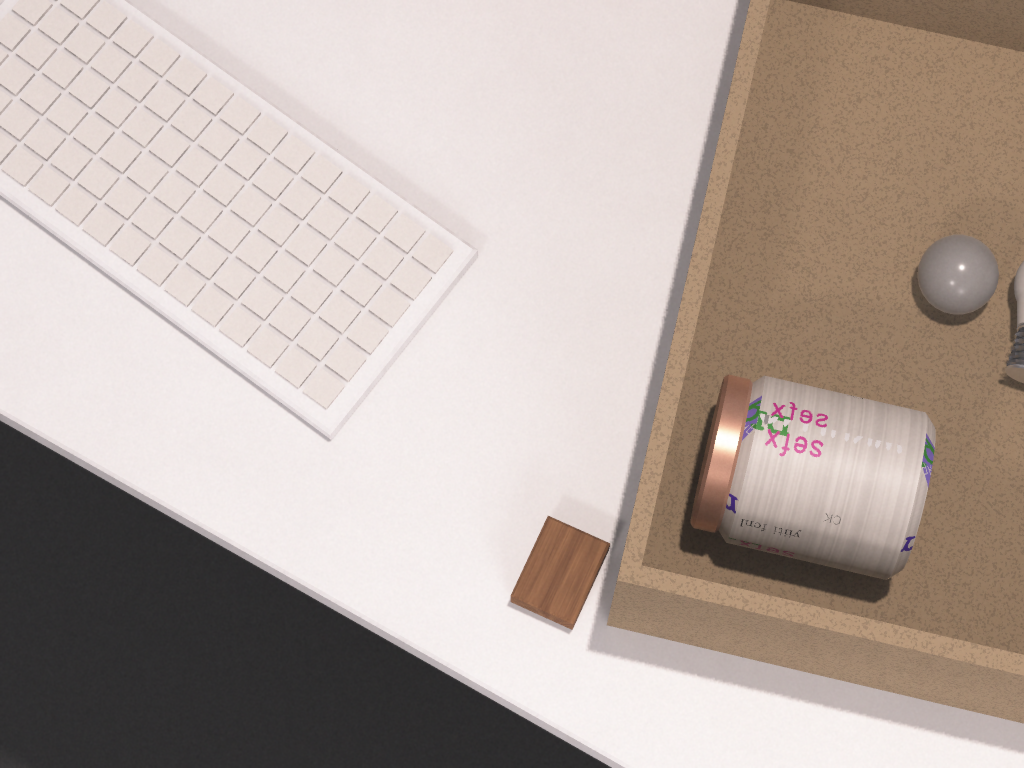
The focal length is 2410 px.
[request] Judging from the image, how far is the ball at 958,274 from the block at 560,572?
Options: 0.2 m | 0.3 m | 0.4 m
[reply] 0.3 m
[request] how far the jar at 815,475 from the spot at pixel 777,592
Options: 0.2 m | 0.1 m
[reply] 0.1 m
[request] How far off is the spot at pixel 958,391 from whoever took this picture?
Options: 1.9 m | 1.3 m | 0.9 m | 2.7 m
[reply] 1.3 m
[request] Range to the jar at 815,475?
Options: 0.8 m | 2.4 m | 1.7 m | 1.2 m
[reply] 1.2 m
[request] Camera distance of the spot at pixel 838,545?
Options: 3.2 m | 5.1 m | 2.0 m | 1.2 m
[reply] 1.2 m
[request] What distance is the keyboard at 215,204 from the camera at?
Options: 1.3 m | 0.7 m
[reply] 1.3 m
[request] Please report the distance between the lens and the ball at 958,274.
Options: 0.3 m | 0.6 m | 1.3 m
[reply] 1.3 m
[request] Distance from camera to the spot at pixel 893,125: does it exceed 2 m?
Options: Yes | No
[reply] No
